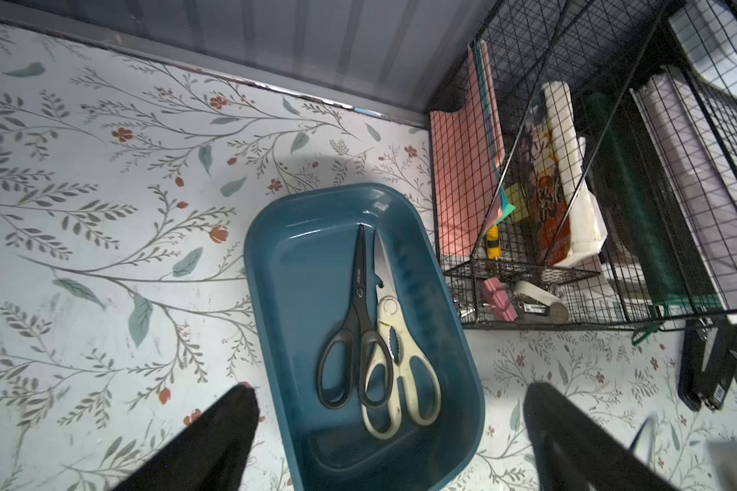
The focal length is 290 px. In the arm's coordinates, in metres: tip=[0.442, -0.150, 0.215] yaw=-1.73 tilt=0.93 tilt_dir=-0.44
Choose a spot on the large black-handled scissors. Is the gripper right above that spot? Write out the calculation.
Large black-handled scissors: pixel (355, 318)
Where the gripper would land: (313, 378)
Offset right in the image ~ 0.035 m
Offset up in the image ~ 0.052 m
Image right, in the arm's axes = (cos(yaw), sin(yaw)) = (cos(-1.73), sin(-1.73)) = (-0.159, -0.987)
Image up, in the arm's axes = (-sin(yaw), cos(yaw)) = (0.987, -0.159)
Move = offset right * image right + offset up * image up = 0.035 * (-0.159, -0.987) + 0.052 * (0.987, -0.159) = (0.046, -0.043) m
New position = tip + move = (0.442, -0.150) + (0.046, -0.043) = (0.488, -0.193) m
Length of the move = sqrt(0.046**2 + (-0.043)**2) = 0.063 m
Lined up (within 0.02 m)? 0.063 >= 0.02, so no
